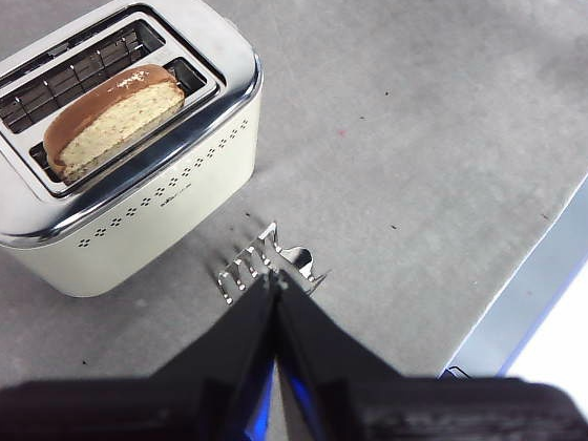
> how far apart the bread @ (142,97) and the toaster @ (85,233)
4.3 inches
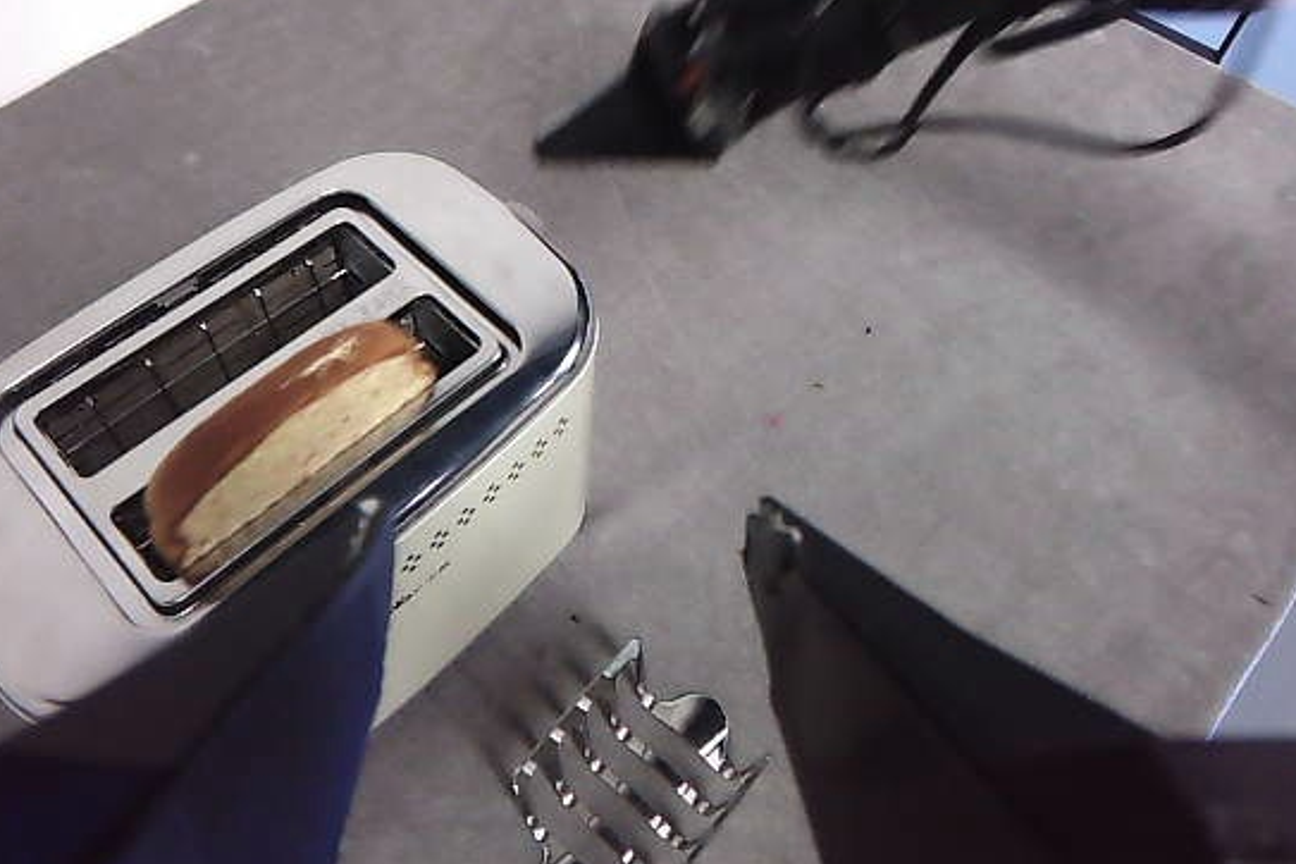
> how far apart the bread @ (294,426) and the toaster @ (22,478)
4.5 inches
